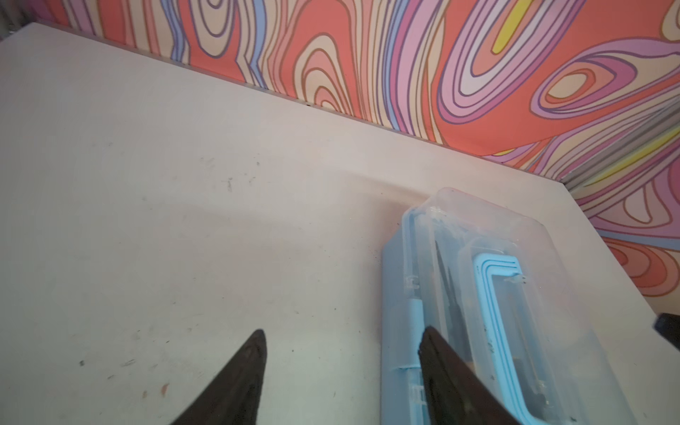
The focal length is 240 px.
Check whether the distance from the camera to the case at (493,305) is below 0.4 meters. Yes.
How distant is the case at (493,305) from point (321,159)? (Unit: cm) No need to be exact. 29 centimeters.
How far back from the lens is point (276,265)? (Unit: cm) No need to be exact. 27 centimeters.
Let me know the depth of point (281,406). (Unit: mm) 206 millimeters.
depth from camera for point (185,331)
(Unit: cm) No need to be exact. 21 centimeters.
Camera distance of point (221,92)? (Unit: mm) 394 millimeters.
